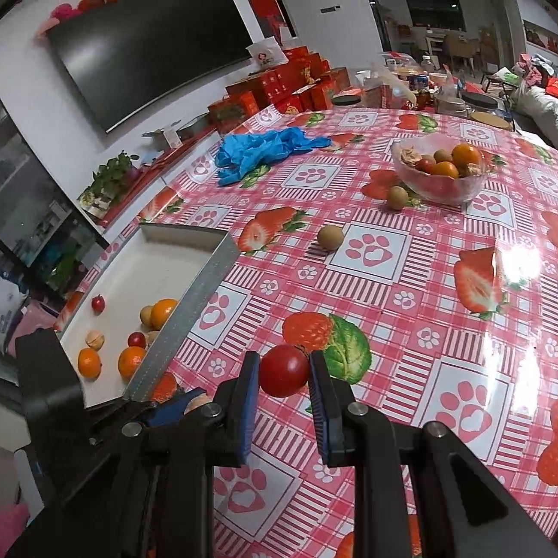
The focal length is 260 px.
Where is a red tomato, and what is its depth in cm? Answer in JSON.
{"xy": [283, 374], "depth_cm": 10.8}
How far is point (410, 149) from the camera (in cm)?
26.6
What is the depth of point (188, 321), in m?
0.257
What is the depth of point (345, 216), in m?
0.291
